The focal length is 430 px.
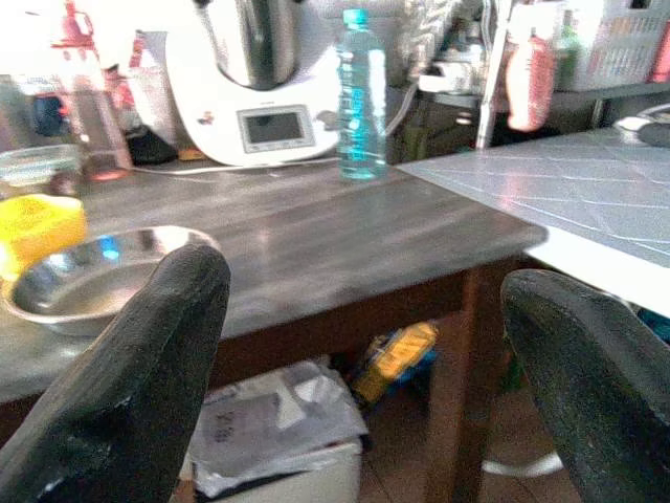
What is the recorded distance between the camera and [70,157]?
62.6 centimetres

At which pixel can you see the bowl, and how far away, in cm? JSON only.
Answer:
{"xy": [98, 277], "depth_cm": 36.9}

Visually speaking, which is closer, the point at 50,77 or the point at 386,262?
the point at 386,262

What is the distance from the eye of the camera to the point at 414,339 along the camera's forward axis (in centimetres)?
84.7

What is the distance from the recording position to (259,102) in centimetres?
72.8

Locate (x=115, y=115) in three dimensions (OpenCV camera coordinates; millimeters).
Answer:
(-387, -233, 730)

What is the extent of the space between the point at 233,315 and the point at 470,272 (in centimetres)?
26.5

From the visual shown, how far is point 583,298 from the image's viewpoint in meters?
0.080

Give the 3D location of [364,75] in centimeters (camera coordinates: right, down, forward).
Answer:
(3.5, -24.1, 58.5)

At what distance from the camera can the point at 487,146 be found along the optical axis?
31.62 inches

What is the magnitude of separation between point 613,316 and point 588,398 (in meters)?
0.015

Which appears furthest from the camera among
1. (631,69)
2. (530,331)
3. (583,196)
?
(631,69)

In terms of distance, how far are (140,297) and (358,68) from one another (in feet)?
1.883

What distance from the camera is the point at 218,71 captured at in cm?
73.5

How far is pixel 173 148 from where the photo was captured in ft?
2.725

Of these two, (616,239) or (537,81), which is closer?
(616,239)

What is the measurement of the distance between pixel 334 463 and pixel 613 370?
2.720 feet

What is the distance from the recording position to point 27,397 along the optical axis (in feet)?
0.933
